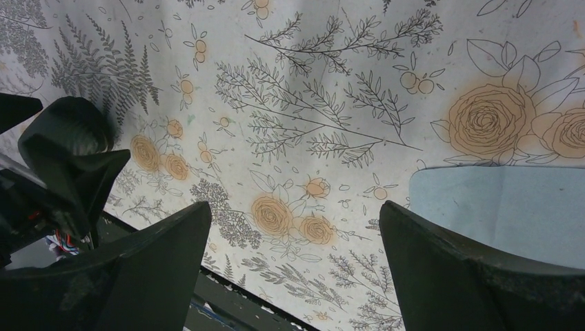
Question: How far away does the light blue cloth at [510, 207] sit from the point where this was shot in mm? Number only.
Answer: 174

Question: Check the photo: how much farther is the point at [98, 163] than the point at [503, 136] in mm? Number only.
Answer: 58

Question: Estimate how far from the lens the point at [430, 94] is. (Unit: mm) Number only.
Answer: 169

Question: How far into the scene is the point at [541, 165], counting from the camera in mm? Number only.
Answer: 160

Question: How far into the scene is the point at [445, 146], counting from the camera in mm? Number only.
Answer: 177

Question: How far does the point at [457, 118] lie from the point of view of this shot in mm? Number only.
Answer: 169

